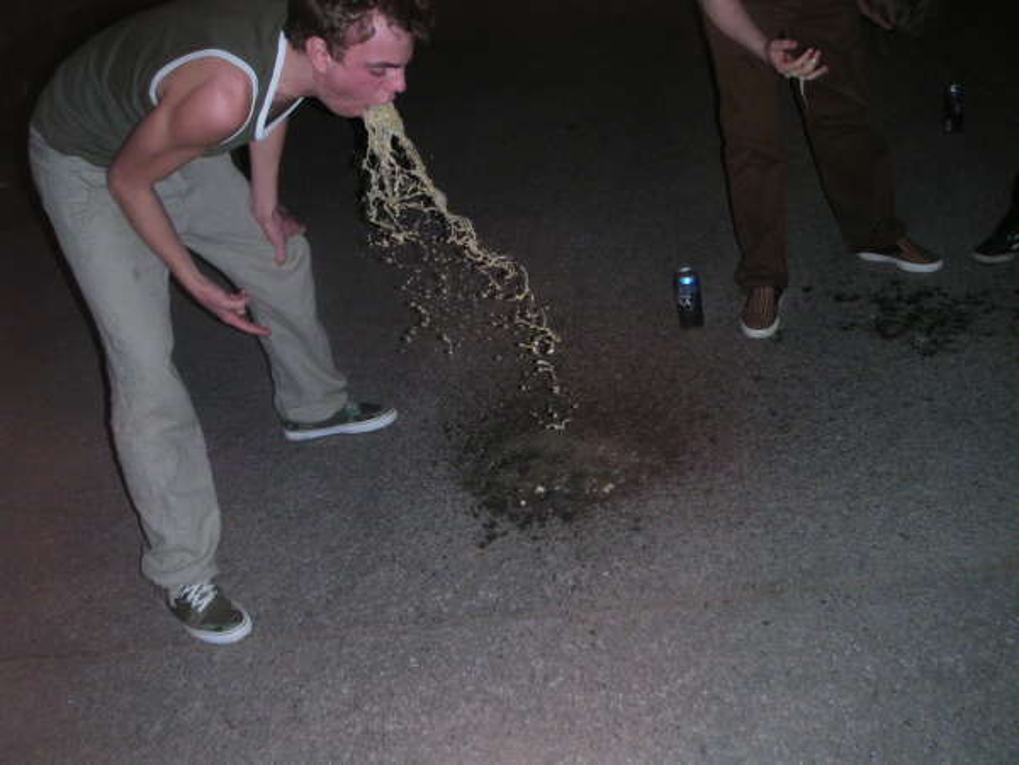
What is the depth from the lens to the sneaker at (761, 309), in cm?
306.6
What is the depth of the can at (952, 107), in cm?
415.2
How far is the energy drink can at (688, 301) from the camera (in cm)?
306.9
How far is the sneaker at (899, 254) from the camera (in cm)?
328.2
